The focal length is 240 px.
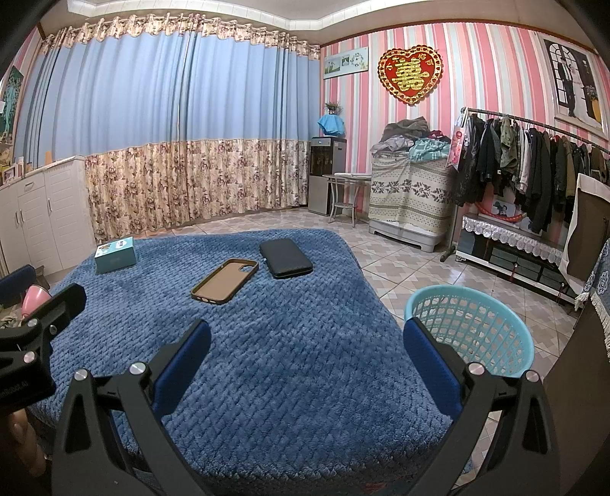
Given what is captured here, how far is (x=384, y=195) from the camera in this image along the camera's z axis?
2101mm

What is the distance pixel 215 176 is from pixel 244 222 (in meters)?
0.633

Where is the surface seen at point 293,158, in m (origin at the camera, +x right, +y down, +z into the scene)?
(-0.167, -1.210, 2.949)

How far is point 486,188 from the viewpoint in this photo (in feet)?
5.349

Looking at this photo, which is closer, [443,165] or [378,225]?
[443,165]

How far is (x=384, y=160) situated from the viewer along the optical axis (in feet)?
6.608

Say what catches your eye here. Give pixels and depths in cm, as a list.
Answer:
- light-blue plastic basket [471,330]: 37.9 cm
- blue plush cover [286,343]: 27.8 cm
- brown phone case [225,279]: 41.8 cm
- black wallet-like case [286,258]: 47.8 cm
- teal box [115,254]: 40.8 cm

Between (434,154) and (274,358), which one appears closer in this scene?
(274,358)

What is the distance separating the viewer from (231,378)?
22.3 centimetres

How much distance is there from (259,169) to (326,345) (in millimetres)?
2782

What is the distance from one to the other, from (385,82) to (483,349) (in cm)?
288.4

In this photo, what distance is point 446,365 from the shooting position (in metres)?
0.066

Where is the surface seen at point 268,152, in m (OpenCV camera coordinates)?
(-0.462, -1.227, 2.734)

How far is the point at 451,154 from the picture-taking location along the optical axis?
59.43 inches

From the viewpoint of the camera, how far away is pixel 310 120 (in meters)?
2.917

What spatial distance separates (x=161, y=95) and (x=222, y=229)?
163.8 cm

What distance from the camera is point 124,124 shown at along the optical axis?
1.531 metres

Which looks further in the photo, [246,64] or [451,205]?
[246,64]
